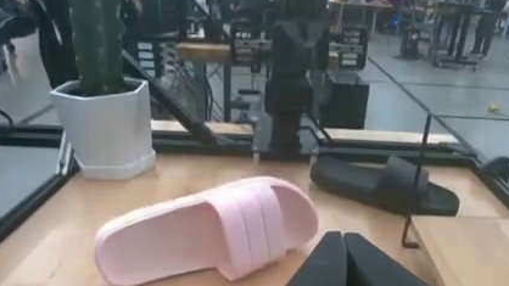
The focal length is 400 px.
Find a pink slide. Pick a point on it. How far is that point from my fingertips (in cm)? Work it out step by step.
Where the fingertips would meet: at (337, 260), depth ≈ 10.9 cm
Pink slide: at (230, 228), depth ≈ 41.0 cm
Forward = object depth - fingertip depth = 41.0 - 10.9 = 30.1 cm
Right of the fingertips ≈ -8.0 cm
Down from the fingertips ≈ 1.8 cm
Total distance = √(forward² + right² + down²) = √(30.1² + (-8.0)² + 1.8²) = 31.2 cm
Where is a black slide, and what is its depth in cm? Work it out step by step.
Location: (379, 186)
Edge pixels: (317, 160), (458, 205)
Size in pixels = √((458 - 317)² + (205 - 160)²) = 148 px
Physical size ≈ 23.4 cm
Depth = focal length · physical size / size in pixels = 400 · 23.4 / 148 = 63.2 cm
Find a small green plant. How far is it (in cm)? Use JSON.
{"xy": [95, 23], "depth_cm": 55.6}
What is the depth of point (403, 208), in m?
0.590
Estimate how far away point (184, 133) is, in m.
0.776
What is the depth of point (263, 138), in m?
0.756
